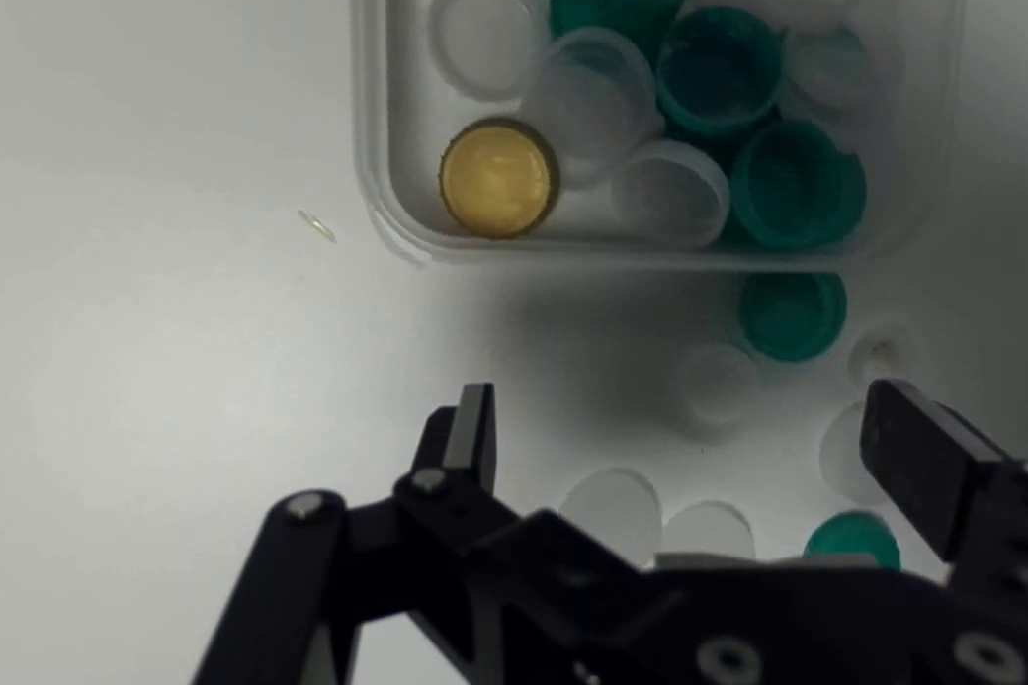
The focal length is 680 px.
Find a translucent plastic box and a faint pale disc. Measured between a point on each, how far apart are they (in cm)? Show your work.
Translucent plastic box: at (411, 113), depth ≈ 22.7 cm
Faint pale disc: at (609, 508), depth ≈ 25.9 cm
Offset in the image plane ≈ 15.8 cm
Depth offset = 25.9 - 22.7 = 3.2 cm
Straight-line distance = √(offset in the image plane² + depth offset²) = √(15.8² + 3.2²) = 16.1 cm
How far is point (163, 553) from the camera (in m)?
0.233
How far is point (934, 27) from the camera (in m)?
0.261
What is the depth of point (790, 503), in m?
0.276
